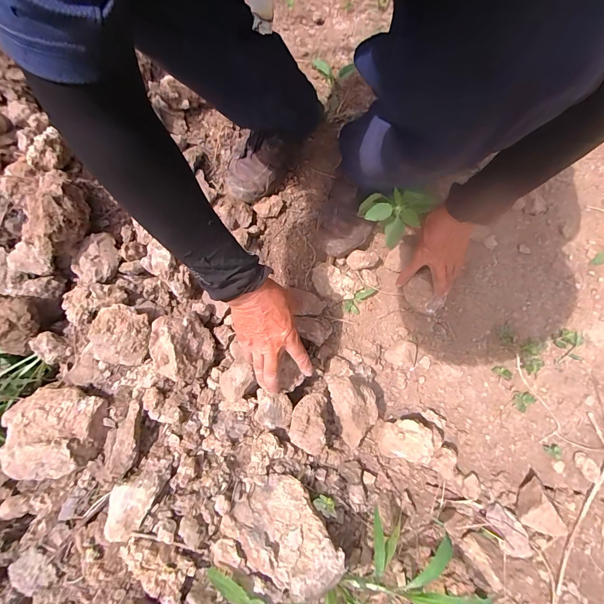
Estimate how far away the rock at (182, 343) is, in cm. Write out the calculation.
Edge pixels: (186, 313), (186, 382)
Real span ≈ 10.5 cm
Span in the image = 382 - 313 = 69 px
Focal length ≈ 310 px
Distance from the camera = focal length * real span / span in the image = 310 * 10.5 / 69 = 47.2 cm
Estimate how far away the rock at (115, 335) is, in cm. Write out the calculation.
Edge pixels: (87, 335), (149, 335)
Real span ≈ 9.7 cm
Span in the image = 149 - 87 = 62 px
Distance from the camera = focal length * real span / span in the image = 310 * 9.7 / 62 = 48.5 cm
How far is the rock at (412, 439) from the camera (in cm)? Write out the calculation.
Edge pixels: (378, 429), (440, 446)
Real span ≈ 10.3 cm
Span in the image = sqrt((440 - 378)^2 + (446 - 429)^2) = 64 px
Distance from the camera = focal length * real span / span in the image = 310 * 10.3 / 64 = 49.9 cm
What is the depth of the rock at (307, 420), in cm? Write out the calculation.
Edge pixels: (311, 393), (310, 455)
Real span ≈ 9.0 cm
Span in the image = sqrt((311 - 310)^2 + (455 - 393)^2) = 62 px
Distance from the camera = focal length * real span / span in the image = 310 * 9.0 / 62 = 45.0 cm
